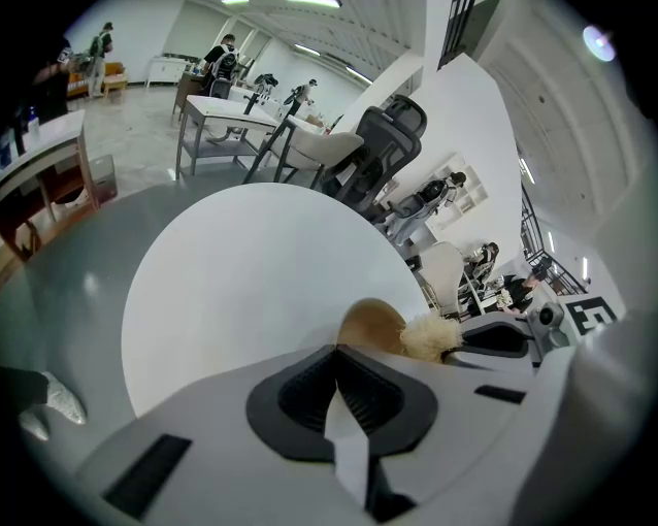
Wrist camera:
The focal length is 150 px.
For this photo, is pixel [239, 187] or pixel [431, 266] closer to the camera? pixel [239, 187]
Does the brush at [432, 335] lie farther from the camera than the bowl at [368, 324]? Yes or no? no
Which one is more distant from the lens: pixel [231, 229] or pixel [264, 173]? pixel [264, 173]
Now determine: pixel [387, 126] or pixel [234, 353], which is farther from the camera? pixel [387, 126]
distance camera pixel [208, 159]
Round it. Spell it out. forty-four inches
